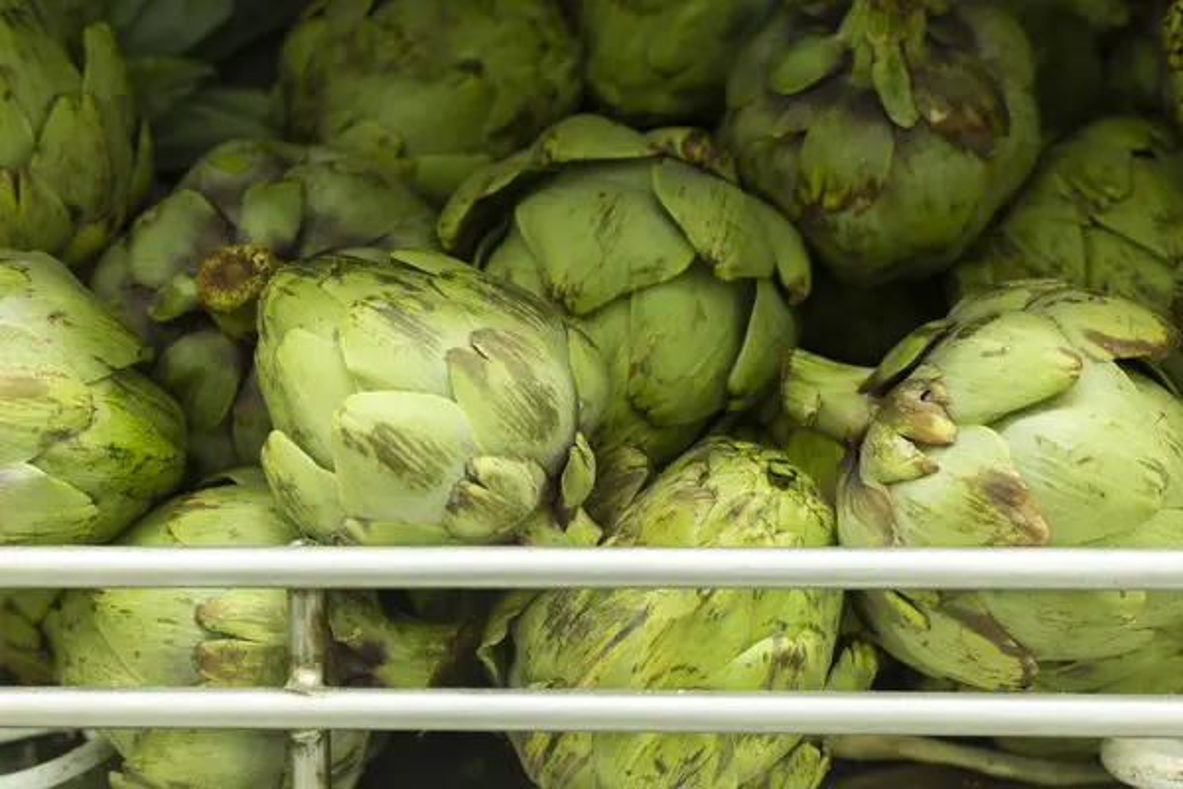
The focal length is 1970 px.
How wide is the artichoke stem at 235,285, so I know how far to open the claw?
2.6 centimetres.
